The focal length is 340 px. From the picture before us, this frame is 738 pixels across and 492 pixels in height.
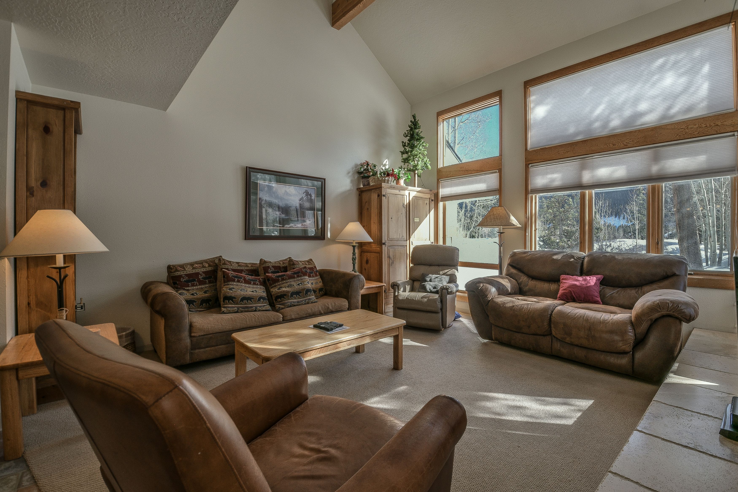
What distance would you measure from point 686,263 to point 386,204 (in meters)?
3.29

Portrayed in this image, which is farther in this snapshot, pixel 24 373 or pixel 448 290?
pixel 448 290

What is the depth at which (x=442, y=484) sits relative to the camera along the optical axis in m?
1.00

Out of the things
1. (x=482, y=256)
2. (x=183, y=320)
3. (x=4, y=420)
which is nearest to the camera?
(x=4, y=420)

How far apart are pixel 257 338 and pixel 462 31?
15.4ft

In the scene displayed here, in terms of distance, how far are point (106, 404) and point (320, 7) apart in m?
5.51

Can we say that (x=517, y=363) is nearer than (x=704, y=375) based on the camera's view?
No

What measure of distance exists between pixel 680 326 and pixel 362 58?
5.11 m

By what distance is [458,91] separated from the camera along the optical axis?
5422 millimetres

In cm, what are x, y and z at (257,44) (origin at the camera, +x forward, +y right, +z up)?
(411, -136, 245)

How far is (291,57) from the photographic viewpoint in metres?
4.44

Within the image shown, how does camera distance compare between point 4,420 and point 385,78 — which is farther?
point 385,78

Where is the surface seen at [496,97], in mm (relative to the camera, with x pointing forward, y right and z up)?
(4980, 1874, 2187)

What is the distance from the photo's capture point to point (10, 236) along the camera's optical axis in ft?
6.90

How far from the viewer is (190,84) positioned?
361cm

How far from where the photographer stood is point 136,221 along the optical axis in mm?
3314

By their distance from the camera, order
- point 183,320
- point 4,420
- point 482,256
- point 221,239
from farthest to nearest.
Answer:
point 482,256
point 221,239
point 183,320
point 4,420

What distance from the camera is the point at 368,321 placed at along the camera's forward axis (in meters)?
2.92

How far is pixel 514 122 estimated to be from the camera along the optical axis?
4801 millimetres

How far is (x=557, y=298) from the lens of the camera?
11.6 feet

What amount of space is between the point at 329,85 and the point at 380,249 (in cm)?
246

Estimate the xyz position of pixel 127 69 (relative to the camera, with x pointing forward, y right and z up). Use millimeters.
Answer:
(2514, -1792, 1313)

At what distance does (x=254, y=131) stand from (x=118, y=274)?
2.13m
